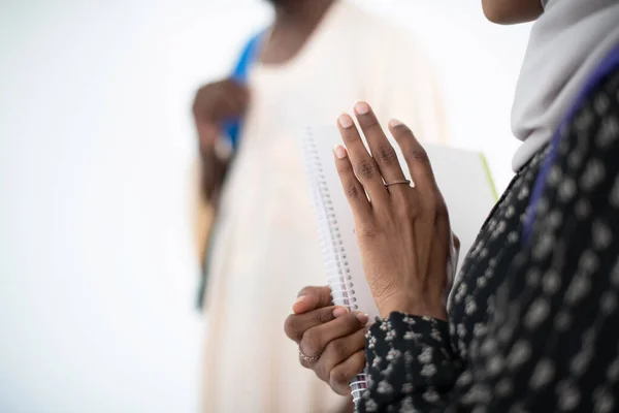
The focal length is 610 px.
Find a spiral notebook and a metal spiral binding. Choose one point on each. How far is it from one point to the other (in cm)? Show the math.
Spiral notebook: pixel (339, 223), depth ≈ 51.7 cm
Metal spiral binding: pixel (332, 244), depth ≈ 50.8 cm
Gap in the image plane ≈ 1.8 cm
Depth gap = 51.7 - 50.8 = 0.9 cm
Distance = sqrt(gap in the image plane^2 + depth gap^2) = sqrt(1.8^2 + 0.9^2) = 2.0 cm
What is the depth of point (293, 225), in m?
0.760
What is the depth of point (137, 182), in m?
0.770
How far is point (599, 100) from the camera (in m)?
0.295
